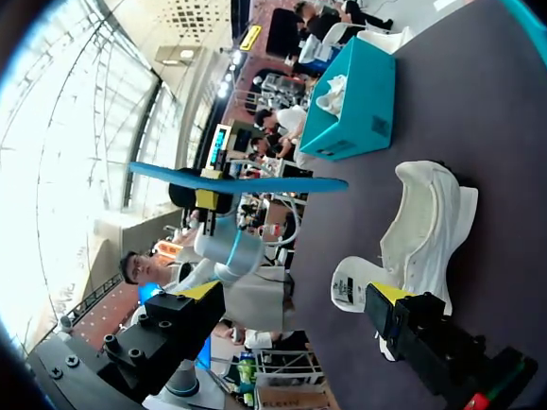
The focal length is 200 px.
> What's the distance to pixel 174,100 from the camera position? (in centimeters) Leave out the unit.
564.7
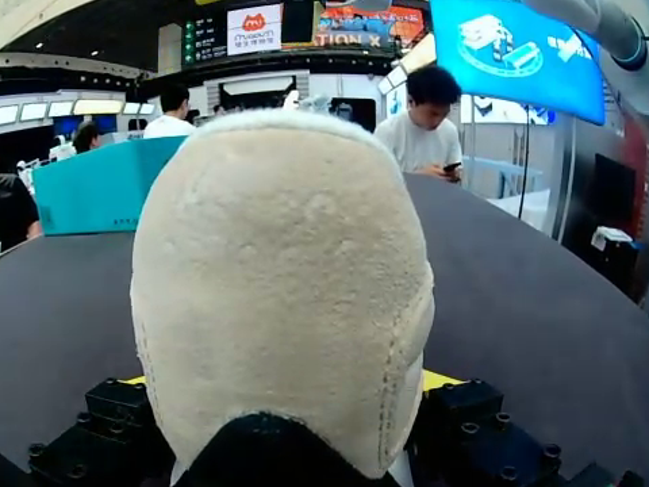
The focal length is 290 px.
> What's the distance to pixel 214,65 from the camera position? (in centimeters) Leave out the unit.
579.2
